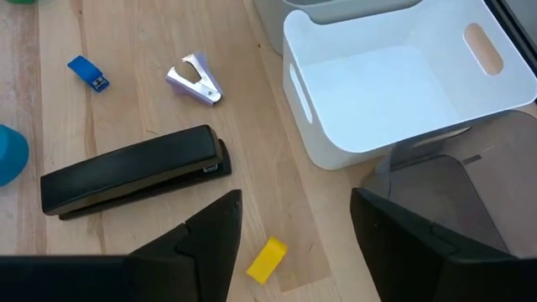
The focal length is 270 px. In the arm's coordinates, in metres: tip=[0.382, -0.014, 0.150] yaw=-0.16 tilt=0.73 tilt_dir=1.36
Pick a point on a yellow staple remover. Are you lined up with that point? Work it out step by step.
Yellow staple remover: at (268, 257)
Spot straight below the gripper: (273, 230)
Error right in the image ≈ -0.006 m
Error up in the image ≈ -0.023 m
Image right, in the arm's axes = (cos(yaw), sin(yaw)) = (cos(-0.16), sin(-0.16)) = (0.987, -0.159)
Image up, in the arm's axes = (-sin(yaw), cos(yaw)) = (0.159, 0.987)
Move = error right · image right + error up · image up = -0.006 · (0.987, -0.159) + (-0.023) · (0.159, 0.987) = (-0.010, -0.022) m
New position = tip + move = (0.382, -0.014) + (-0.010, -0.022) = (0.372, -0.036) m
Length of the move = √((-0.010)² + (-0.022)²) = 0.024 m
Lined up (within 0.02 m)? 0.024 ≥ 0.02, so no
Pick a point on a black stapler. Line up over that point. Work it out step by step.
Black stapler: at (134, 181)
Spot straight below the gripper: (273, 230)
Error right in the image ≈ -0.111 m
Error up in the image ≈ 0.032 m
Image right, in the arm's axes = (cos(yaw), sin(yaw)) = (cos(-0.16), sin(-0.16)) = (0.987, -0.159)
Image up, in the arm's axes = (-sin(yaw), cos(yaw)) = (0.159, 0.987)
Move = error right · image right + error up · image up = -0.111 · (0.987, -0.159) + 0.032 · (0.159, 0.987) = (-0.104, 0.049) m
New position = tip + move = (0.382, -0.014) + (-0.104, 0.049) = (0.278, 0.035) m
Length of the move = √((-0.104)² + 0.049²) = 0.115 m
Already lined up (within 0.02 m)? 0.115 ≥ 0.02, so no
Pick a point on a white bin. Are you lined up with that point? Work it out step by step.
White bin: at (394, 75)
Spot straight below the gripper: (273, 230)
Error right in the image ≈ 0.142 m
Error up in the image ≈ 0.174 m
Image right, in the arm's axes = (cos(yaw), sin(yaw)) = (cos(-0.16), sin(-0.16)) = (0.987, -0.159)
Image up, in the arm's axes = (-sin(yaw), cos(yaw)) = (0.159, 0.987)
Move = error right · image right + error up · image up = 0.142 · (0.987, -0.159) + 0.174 · (0.159, 0.987) = (0.168, 0.149) m
New position = tip + move = (0.382, -0.014) + (0.168, 0.149) = (0.550, 0.135) m
Length of the move = √(0.168² + 0.149²) = 0.225 m
Lined up (within 0.02 m)? 0.225 ≥ 0.02, so no
